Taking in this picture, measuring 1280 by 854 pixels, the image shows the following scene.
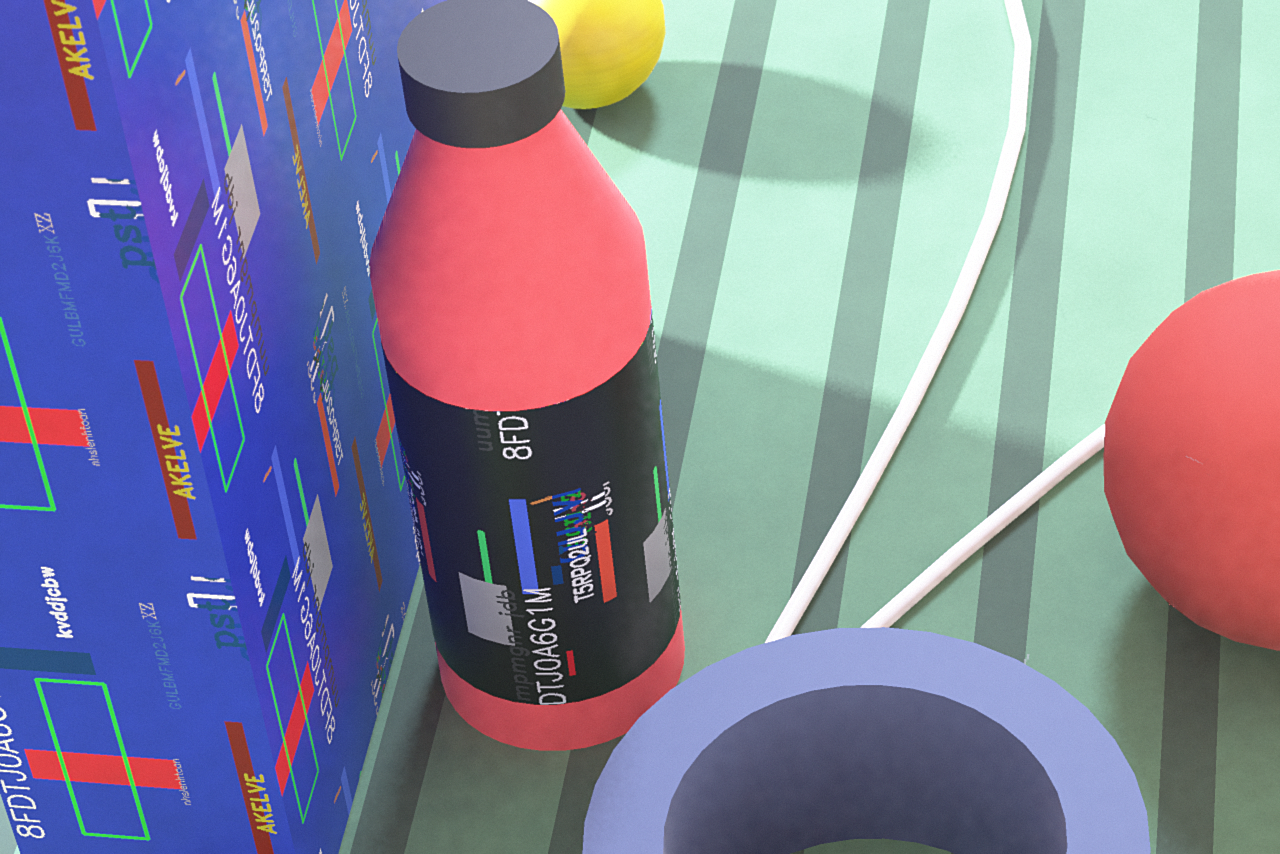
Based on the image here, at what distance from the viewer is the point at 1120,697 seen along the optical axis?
2.271ft

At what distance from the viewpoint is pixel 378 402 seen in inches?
27.13

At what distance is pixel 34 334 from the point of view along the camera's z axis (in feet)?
1.81

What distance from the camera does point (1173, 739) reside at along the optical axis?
2.240 feet

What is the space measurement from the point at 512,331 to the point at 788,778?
0.11 m

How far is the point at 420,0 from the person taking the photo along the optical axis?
70.7cm

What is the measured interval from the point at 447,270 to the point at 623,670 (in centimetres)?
11.4

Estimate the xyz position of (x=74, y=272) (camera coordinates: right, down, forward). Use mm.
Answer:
(-94, -26, 540)

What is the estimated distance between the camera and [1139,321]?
77.7cm

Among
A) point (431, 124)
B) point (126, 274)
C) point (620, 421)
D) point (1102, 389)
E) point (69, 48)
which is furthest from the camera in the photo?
point (1102, 389)

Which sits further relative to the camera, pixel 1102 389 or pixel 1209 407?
pixel 1102 389

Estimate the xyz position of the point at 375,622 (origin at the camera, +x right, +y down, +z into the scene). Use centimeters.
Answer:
(-5.7, 4.2, 69.7)

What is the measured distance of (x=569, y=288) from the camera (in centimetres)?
61.1

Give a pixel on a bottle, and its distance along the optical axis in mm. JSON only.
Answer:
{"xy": [525, 391], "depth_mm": 620}

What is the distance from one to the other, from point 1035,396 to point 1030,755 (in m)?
0.16

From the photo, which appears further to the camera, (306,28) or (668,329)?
(668,329)

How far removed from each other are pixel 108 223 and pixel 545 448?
127mm

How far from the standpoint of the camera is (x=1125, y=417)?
2.214 ft
